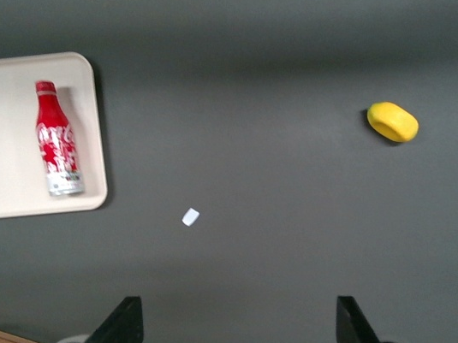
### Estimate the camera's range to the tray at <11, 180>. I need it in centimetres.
57.6 centimetres.

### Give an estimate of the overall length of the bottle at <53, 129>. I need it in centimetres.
18.7 centimetres.

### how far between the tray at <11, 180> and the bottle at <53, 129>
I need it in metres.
0.140 metres.

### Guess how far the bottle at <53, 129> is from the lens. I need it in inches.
20.9 inches.

